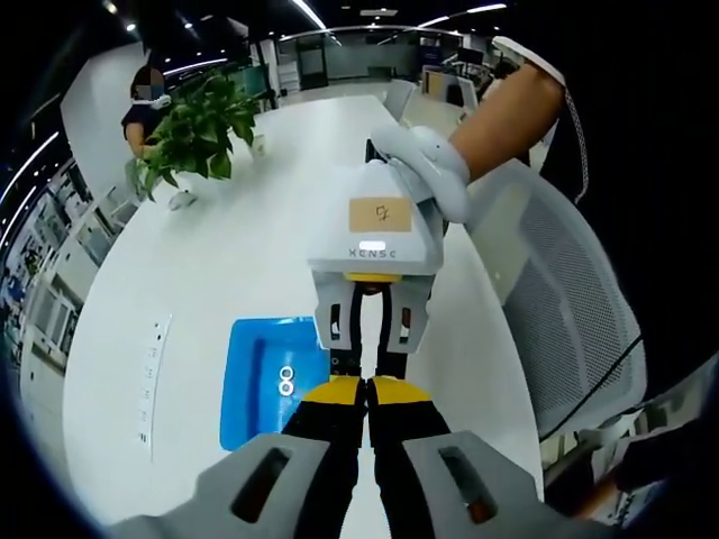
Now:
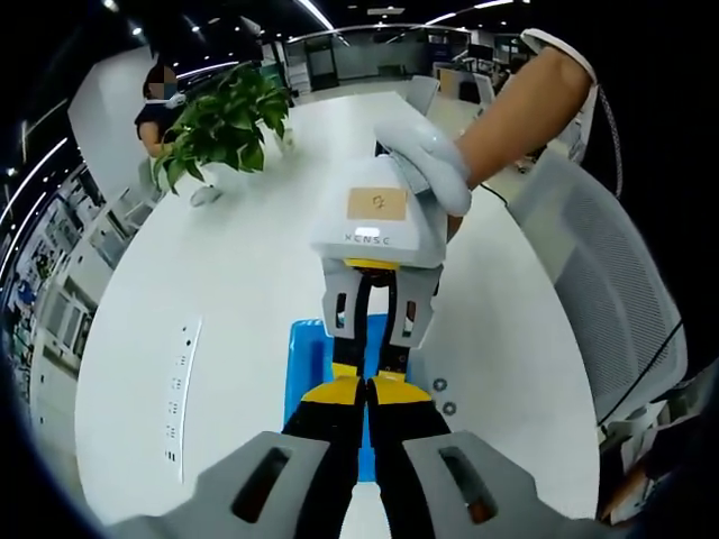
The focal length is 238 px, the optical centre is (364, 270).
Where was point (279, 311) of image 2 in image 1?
[232, 311]
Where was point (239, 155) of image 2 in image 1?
[209, 164]
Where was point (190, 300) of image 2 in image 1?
[162, 299]
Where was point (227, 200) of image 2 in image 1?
[200, 205]
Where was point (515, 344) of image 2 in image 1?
[444, 353]
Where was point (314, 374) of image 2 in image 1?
[254, 369]
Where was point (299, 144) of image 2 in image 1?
[270, 150]
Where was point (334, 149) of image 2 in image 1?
[302, 156]
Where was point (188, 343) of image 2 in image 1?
[158, 337]
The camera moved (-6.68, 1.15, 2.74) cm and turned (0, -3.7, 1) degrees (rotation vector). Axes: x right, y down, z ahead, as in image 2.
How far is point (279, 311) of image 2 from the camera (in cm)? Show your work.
Match in image 1: (232, 311)
Lens distortion: too large to triangulate
Depth ≈ 32.1 cm
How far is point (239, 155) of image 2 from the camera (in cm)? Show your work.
Match in image 1: (209, 164)
Lens distortion: too large to triangulate
Depth ≈ 44.7 cm
